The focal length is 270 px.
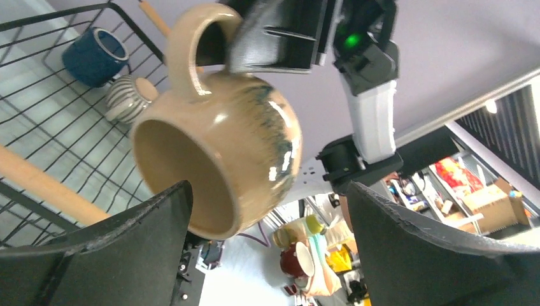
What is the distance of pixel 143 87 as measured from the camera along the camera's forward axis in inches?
22.12

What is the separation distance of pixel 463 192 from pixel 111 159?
163.53 inches

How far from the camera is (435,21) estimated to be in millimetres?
653

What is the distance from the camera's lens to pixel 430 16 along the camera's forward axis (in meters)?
0.649

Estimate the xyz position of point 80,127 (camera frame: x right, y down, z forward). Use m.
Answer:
(-0.359, -0.050, 0.510)

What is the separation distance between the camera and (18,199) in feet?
0.814

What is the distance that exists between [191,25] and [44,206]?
24.9 centimetres

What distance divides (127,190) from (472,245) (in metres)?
0.571

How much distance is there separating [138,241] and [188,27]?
94mm

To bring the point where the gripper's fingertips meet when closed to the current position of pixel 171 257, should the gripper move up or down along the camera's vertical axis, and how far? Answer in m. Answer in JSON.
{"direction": "down", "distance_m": 0.027}

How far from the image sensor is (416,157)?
2.954 feet

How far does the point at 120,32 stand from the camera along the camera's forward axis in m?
0.573

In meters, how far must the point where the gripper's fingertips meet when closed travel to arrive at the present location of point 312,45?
0.105

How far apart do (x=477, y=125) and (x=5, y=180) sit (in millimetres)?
4948

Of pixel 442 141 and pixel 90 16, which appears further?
pixel 442 141

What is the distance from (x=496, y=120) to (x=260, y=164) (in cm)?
453.5

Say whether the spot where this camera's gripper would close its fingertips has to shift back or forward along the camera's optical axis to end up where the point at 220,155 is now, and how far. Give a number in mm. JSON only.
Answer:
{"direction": "back", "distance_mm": 19}

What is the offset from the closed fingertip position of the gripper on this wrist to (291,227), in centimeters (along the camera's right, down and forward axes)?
(6.9, 23.2, 77.5)

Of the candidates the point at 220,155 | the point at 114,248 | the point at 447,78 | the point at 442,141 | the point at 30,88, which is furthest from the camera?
the point at 442,141

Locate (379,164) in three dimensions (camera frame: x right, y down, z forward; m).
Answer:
(0.184, 0.017, 0.465)

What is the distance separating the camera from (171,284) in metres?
0.118

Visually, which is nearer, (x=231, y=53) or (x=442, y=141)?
(x=231, y=53)

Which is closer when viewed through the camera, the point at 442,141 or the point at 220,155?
the point at 220,155

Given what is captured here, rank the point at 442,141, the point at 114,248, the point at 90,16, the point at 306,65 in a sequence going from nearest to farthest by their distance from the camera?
the point at 114,248 < the point at 306,65 < the point at 90,16 < the point at 442,141

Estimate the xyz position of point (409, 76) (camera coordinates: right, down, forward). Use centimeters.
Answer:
(36.8, -20.8, 72.8)

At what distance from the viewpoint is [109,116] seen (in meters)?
0.523

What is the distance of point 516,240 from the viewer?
3208 mm
